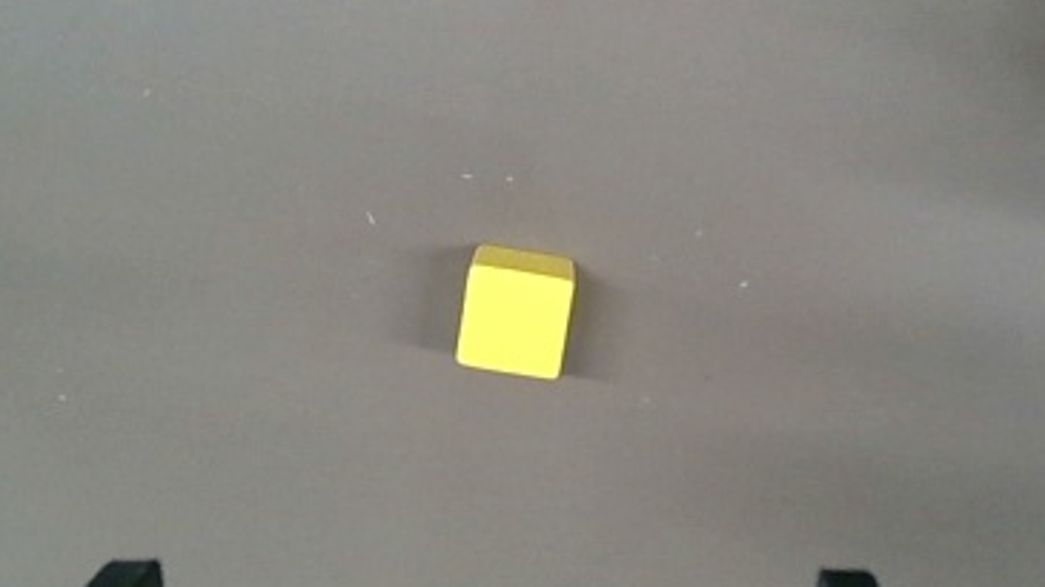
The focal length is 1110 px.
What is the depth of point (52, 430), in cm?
59.2
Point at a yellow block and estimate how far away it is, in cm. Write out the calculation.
Location: (519, 290)
Edge pixels: (466, 304), (567, 320)
Size in pixels = sqrt((567 - 466)**2 + (320 - 304)**2) = 102 px
True size ~ 4.9 cm
Depth = focal length * true size / size in pixels = 1110 * 4.9 / 102 = 53.3 cm
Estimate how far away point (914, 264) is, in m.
0.567
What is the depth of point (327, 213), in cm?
57.0
